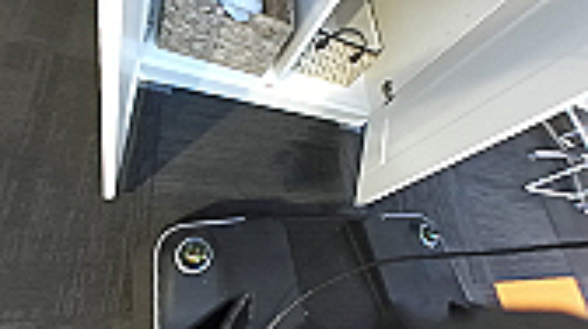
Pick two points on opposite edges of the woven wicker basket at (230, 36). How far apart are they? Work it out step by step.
Actual size ≈ 33.4 cm
Edges: (159, 36), (288, 36)
Apparent size = 288 - 159 = 129 px
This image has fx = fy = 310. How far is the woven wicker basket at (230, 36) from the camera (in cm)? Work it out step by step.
Distance from the camera = focal length * actual size / apparent size = 310 * 33.4 / 129 = 80.3 cm
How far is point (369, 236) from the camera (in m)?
0.67
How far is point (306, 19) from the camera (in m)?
0.80
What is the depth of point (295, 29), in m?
0.86
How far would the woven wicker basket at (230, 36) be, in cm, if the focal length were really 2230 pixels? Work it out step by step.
Distance from the camera = focal length * actual size / apparent size = 2230 * 33.4 / 129 = 577.4 cm
